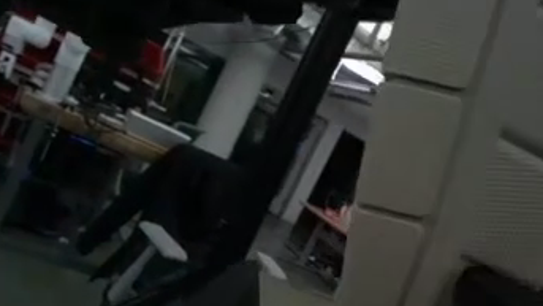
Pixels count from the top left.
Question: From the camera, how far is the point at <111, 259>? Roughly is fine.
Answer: about 227 cm

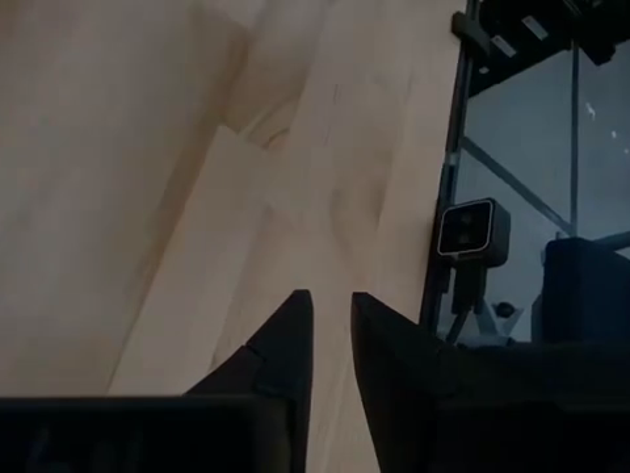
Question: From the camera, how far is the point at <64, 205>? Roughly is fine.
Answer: about 21 cm

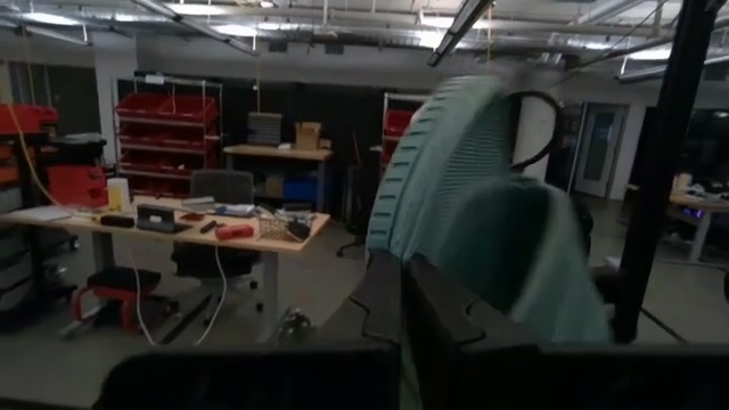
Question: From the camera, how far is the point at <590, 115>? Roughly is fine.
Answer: about 557 cm

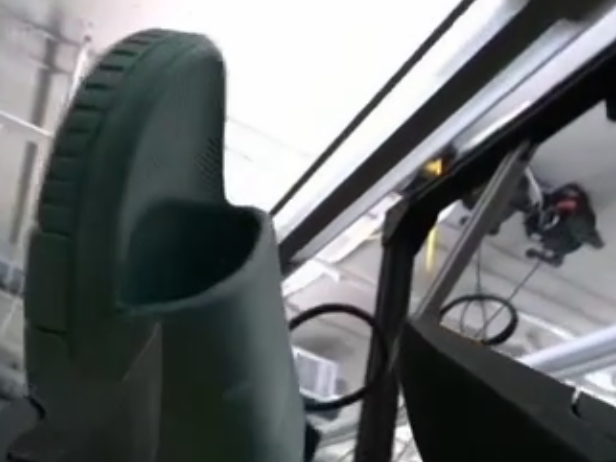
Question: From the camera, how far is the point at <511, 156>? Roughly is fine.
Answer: about 74 cm

